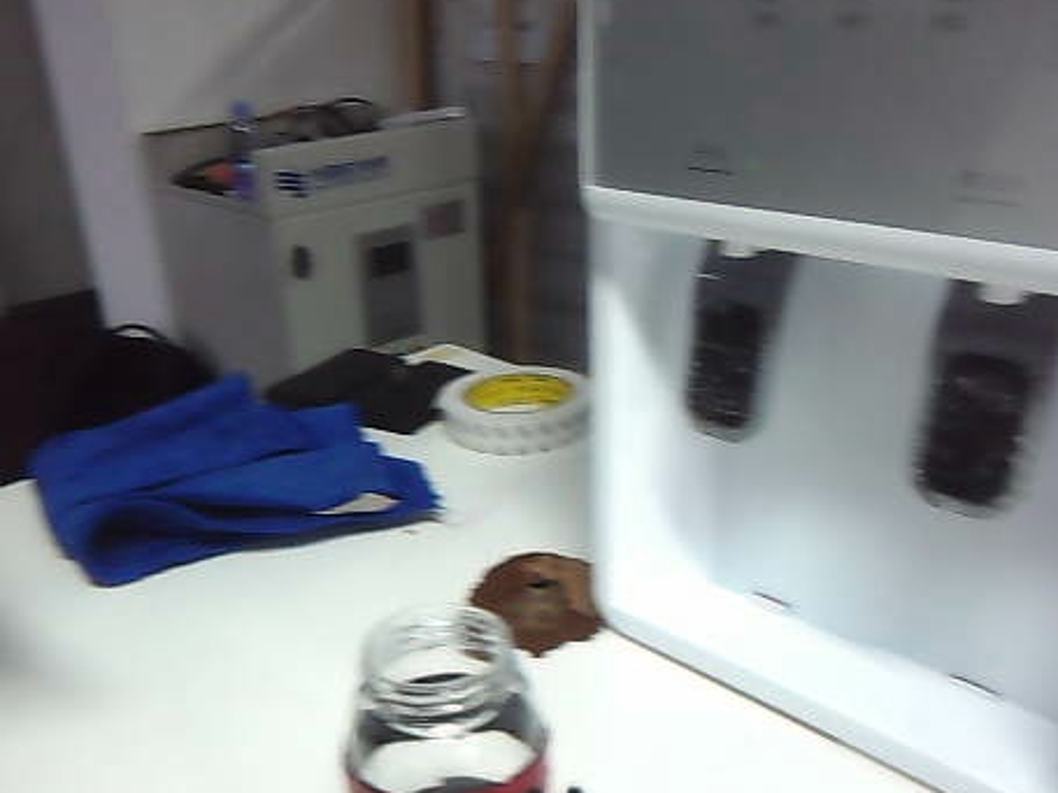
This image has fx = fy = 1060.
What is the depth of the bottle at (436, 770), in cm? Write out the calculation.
True size ≈ 5.7 cm
Edge pixels: (350, 783), (545, 754)
Size in the image = √((545 − 350)² + (783 − 754)²) = 197 px
Distance = focal length × true size ÷ size in the image = 1060 × 5.7 ÷ 197 = 30.7 cm
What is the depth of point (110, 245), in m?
2.18
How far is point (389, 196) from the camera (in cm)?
185.1
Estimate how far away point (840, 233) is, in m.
0.33
